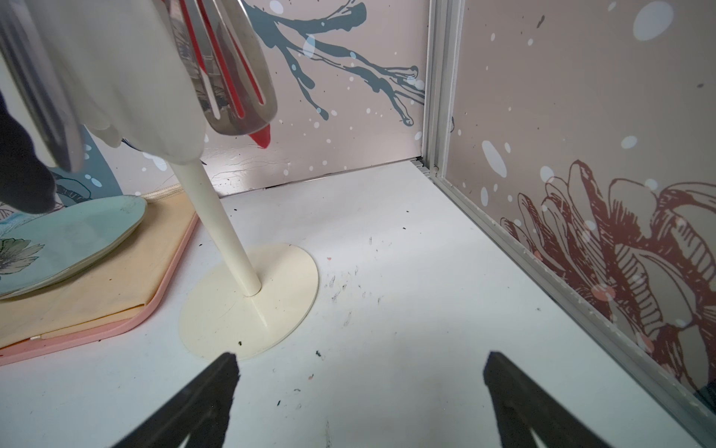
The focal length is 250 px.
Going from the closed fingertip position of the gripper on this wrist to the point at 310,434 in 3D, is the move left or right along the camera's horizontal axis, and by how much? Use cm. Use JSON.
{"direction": "left", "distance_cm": 3.4}

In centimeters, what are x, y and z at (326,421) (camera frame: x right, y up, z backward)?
(-2.3, -13.1, -17.6)

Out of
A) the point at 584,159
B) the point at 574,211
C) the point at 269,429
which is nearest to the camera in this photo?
the point at 269,429

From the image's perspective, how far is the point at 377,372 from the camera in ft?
0.647

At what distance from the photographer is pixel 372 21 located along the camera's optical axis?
1.377 feet

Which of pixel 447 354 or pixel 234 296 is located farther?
pixel 234 296

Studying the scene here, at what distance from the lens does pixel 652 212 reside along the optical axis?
213mm

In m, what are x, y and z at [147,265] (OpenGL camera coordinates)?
(-0.252, -0.049, -0.298)

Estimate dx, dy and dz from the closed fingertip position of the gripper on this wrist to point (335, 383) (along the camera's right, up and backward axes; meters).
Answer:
(-0.019, -0.066, -0.099)

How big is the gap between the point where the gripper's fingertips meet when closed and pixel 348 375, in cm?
12.0

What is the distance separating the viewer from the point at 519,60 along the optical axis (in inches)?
11.93

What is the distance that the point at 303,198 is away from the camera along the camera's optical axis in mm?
413

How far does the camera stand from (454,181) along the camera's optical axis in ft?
1.625

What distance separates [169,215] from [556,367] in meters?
0.490

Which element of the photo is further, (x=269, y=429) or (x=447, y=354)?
(x=447, y=354)

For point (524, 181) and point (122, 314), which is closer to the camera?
point (122, 314)

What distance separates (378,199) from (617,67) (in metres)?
0.277

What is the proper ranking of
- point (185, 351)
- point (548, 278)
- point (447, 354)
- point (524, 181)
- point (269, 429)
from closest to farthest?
point (269, 429) < point (447, 354) < point (185, 351) < point (548, 278) < point (524, 181)

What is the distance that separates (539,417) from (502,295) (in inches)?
7.85

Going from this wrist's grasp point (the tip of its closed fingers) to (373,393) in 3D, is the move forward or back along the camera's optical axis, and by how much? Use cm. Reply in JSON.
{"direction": "forward", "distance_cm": 9.1}

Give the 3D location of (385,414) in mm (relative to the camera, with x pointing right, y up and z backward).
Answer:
(18, -126, -176)

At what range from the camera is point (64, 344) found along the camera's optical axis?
23.0cm

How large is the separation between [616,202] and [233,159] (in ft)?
1.769

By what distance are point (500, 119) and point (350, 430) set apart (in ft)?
1.246

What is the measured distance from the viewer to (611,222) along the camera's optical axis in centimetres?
24.5

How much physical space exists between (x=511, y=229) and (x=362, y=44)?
375 mm

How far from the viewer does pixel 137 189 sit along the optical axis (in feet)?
1.455
